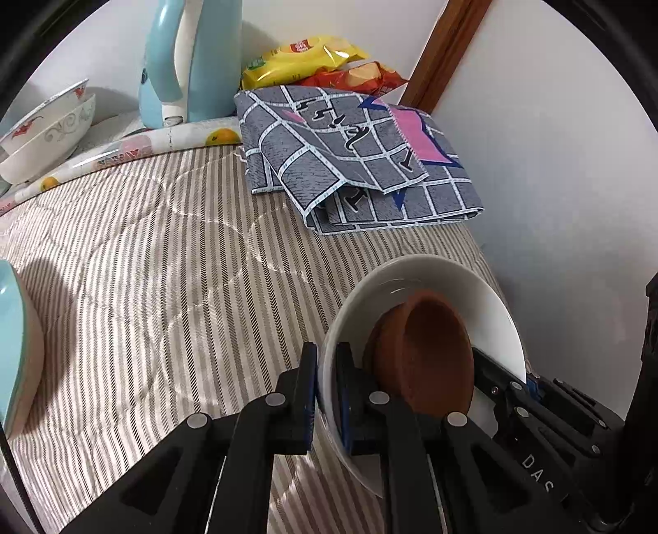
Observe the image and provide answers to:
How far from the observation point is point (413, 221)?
10.14 inches

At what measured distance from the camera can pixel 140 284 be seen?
0.504 ft

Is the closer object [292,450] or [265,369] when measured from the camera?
[292,450]

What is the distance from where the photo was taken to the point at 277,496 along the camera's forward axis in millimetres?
116

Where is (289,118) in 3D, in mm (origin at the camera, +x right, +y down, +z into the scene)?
(-33, -157, 196)

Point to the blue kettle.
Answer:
[189, 61]

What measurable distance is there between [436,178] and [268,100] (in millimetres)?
208

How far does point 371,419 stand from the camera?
0.072m

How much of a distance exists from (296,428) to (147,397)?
0.401ft

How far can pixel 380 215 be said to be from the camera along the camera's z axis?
243 millimetres

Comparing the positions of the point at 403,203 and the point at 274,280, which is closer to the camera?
the point at 274,280

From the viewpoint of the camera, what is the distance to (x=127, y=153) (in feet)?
0.613

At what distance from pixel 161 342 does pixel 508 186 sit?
0.494 metres

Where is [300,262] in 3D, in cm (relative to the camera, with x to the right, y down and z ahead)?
(-1.9, -1.9, 19.7)

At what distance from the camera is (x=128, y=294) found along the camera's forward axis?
0.147 m

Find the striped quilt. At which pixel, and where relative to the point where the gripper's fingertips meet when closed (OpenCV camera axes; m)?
(144, 267), offset (-0.140, -0.049, 0.030)

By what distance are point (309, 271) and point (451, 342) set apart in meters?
0.117

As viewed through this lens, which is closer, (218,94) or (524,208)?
(218,94)

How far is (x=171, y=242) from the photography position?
0.176 metres

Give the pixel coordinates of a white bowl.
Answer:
(415, 287)
